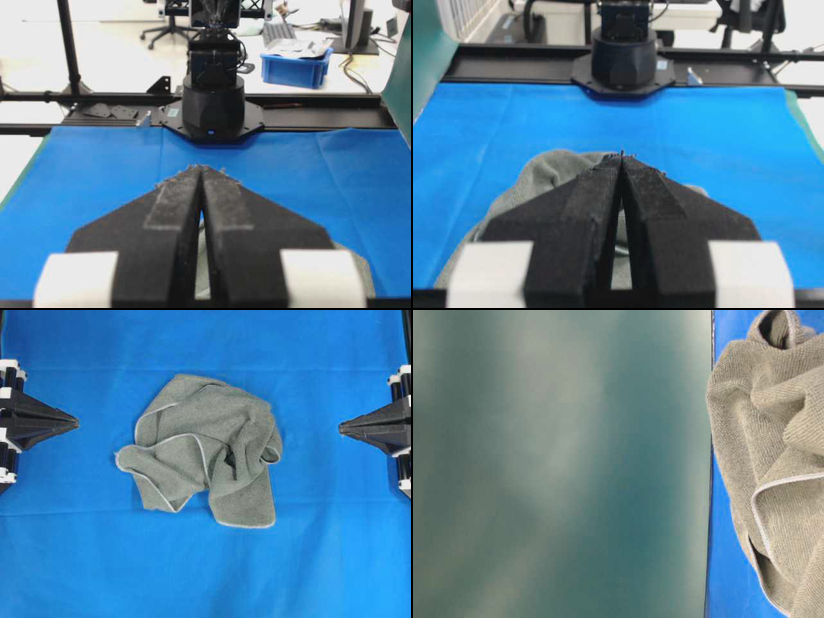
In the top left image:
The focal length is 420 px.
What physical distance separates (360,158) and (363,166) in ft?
0.077

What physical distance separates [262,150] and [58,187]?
1.139ft

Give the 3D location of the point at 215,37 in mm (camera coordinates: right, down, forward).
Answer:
(20, -214, 724)

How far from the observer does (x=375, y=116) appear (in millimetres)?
878

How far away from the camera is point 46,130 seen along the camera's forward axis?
0.824 metres

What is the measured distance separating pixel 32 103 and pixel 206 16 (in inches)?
19.59

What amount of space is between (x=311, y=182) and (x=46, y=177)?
1.382ft

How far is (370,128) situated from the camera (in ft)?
2.714

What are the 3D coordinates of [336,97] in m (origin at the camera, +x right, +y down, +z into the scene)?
(0.294, -0.139, 0.922)

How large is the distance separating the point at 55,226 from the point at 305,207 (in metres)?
0.353

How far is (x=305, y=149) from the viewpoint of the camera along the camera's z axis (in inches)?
29.46

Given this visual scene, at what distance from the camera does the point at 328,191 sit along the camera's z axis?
63.9 cm

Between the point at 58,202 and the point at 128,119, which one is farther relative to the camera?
the point at 128,119

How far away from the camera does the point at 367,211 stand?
59.9 cm

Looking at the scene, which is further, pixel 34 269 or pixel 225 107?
pixel 225 107

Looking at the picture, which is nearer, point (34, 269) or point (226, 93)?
point (34, 269)

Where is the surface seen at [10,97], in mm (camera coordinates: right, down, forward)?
(-439, -141, 945)

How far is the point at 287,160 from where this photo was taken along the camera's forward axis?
713mm

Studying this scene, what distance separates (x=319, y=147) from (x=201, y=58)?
0.266 meters

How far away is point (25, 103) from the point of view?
952 mm

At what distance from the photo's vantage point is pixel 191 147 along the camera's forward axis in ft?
2.454
